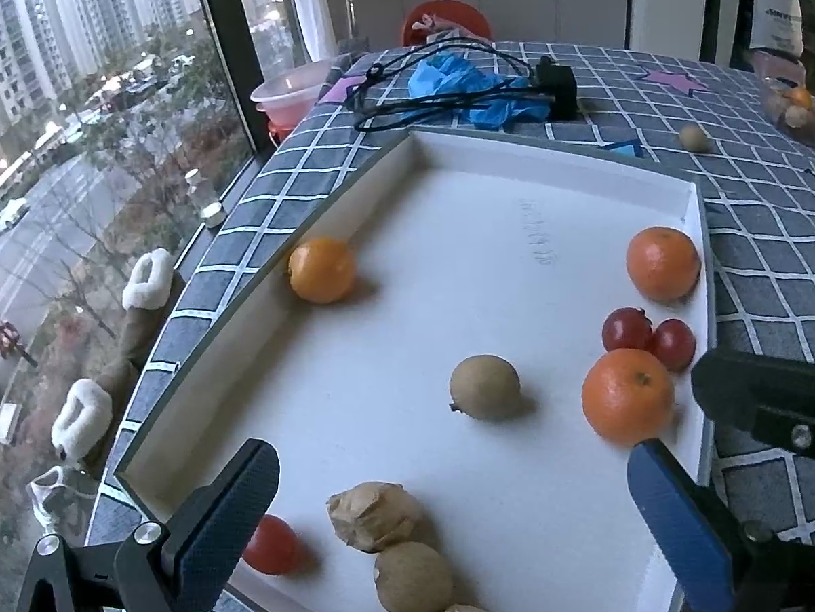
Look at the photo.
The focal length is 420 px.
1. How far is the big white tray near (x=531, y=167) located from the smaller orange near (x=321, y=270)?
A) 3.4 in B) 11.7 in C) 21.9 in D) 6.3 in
D) 6.3 in
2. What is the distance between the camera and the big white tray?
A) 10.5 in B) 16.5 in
A) 10.5 in
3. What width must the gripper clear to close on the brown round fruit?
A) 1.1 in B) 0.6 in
A) 1.1 in
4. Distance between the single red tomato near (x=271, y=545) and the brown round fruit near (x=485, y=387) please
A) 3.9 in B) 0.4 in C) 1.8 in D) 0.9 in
A) 3.9 in
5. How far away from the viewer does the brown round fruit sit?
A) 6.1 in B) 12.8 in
A) 6.1 in
